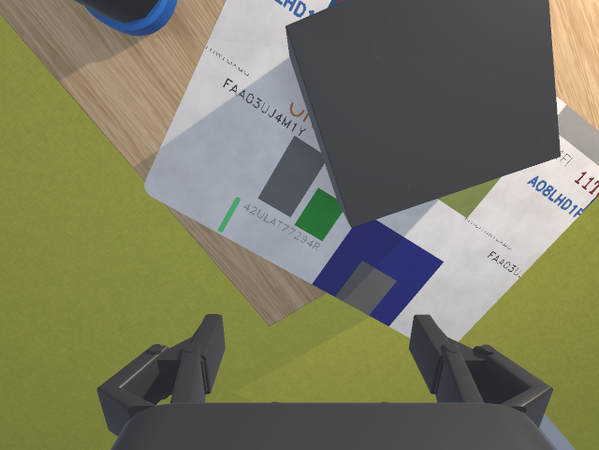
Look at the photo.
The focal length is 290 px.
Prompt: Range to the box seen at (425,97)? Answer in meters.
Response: 0.217

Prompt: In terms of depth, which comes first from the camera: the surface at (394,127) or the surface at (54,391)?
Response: surface at (394,127)

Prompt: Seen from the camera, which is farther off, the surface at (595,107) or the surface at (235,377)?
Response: surface at (235,377)

